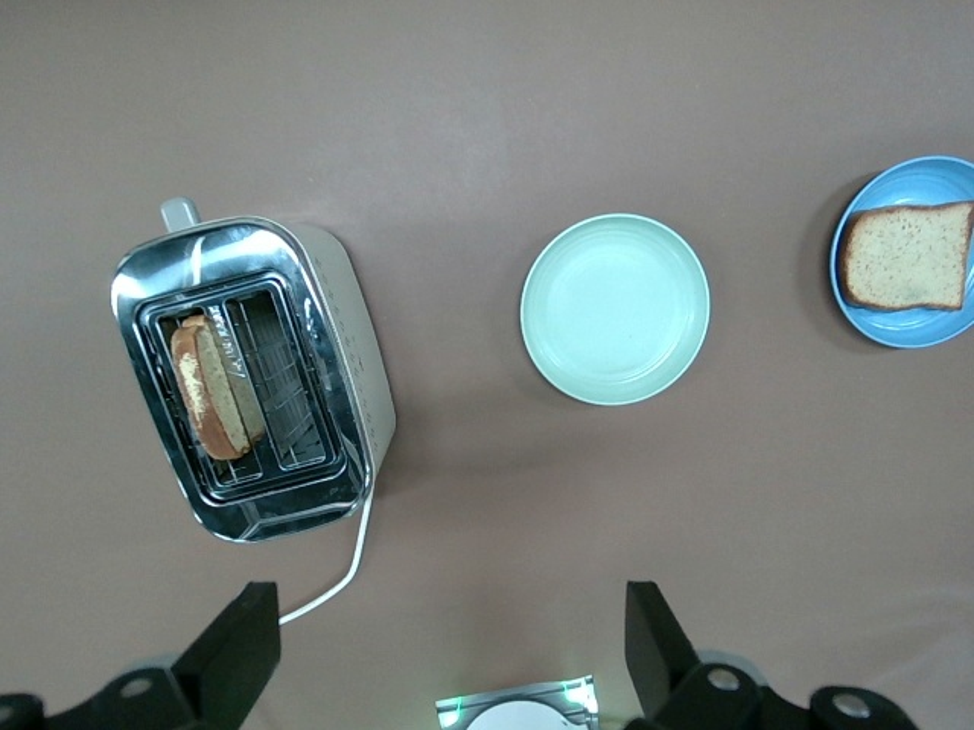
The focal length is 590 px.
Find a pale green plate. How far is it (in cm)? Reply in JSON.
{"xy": [614, 309], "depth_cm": 62.5}
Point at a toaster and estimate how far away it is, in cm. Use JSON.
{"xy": [343, 349], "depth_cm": 45.7}
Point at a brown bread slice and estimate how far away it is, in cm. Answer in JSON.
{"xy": [910, 256], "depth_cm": 61.0}
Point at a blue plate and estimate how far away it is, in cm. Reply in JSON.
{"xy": [897, 327], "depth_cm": 64.1}
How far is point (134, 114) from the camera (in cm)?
56.9
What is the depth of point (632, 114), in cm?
59.0
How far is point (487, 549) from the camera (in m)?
0.682
